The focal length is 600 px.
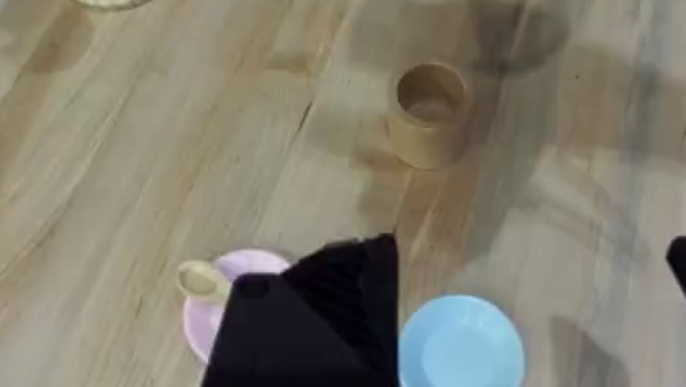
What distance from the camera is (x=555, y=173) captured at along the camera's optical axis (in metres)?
0.411

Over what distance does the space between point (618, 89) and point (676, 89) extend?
0.144 ft

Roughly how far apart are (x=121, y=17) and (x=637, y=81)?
0.410m

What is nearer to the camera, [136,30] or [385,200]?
[385,200]

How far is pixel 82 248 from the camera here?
0.425 metres

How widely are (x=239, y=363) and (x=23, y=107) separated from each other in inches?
16.39

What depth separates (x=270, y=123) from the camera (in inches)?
17.73

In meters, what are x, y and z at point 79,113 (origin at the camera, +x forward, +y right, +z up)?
(0.470, -0.196, 0.059)

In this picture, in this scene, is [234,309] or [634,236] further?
[634,236]

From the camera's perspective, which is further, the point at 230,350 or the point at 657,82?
the point at 657,82

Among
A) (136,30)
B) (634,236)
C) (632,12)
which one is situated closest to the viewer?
(634,236)

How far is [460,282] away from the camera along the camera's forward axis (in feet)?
1.267

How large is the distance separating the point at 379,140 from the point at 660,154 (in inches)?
7.97

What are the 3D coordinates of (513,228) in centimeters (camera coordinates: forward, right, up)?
(39.8, 11.6, -2.4)

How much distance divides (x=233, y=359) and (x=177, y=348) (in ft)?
0.883

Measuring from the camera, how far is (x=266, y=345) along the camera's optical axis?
141 millimetres

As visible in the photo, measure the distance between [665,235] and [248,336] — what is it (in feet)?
1.113

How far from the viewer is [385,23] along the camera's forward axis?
477 mm

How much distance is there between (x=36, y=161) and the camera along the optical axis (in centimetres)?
45.7

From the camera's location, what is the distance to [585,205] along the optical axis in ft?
1.308

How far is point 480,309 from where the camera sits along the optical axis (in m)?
0.367

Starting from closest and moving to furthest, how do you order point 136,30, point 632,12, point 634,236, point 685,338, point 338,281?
point 338,281 → point 685,338 → point 634,236 → point 632,12 → point 136,30

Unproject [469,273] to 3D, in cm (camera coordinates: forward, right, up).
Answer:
(38.8, 8.4, -5.3)
